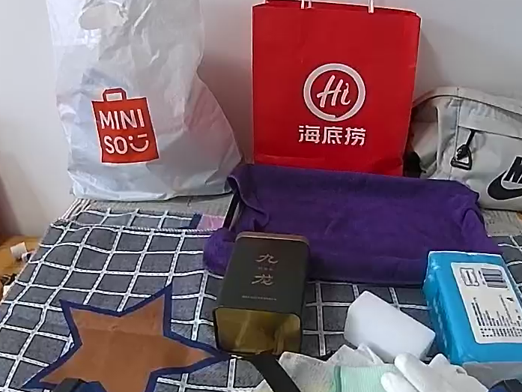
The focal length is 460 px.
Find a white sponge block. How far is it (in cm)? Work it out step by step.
Position in the image: (386, 331)
Opposite edges: (375, 354), (400, 310)
Size in pixels = √((400 - 375)² + (354 - 310)²) = 51 px
Physical size ≈ 4.8 cm
Distance = focal length · physical size / size in pixels = 460 · 4.8 / 51 = 43.3 cm
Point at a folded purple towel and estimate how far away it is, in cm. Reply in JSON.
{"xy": [359, 219], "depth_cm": 63.1}
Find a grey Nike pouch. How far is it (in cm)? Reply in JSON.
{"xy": [514, 161], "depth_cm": 63.9}
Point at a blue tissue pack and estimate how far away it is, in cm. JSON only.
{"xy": [484, 316], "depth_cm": 40.5}
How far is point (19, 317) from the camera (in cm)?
43.6
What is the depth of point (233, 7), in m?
0.646
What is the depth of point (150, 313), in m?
0.466
